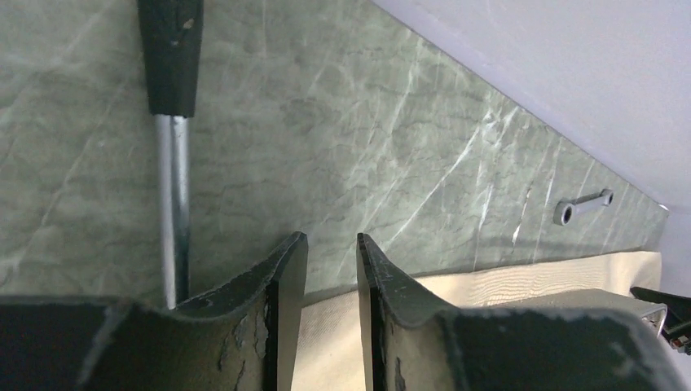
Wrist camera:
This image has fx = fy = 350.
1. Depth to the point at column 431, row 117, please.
19 cm
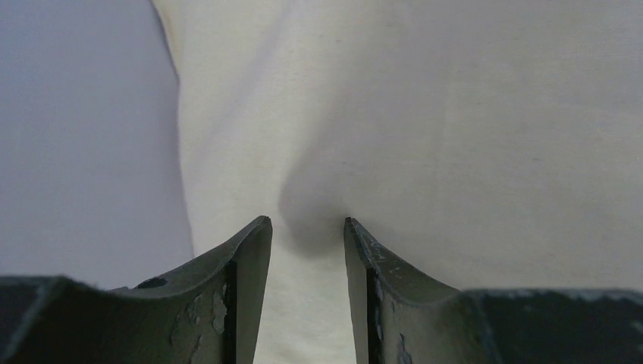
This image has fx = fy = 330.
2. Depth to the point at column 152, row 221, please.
20 cm
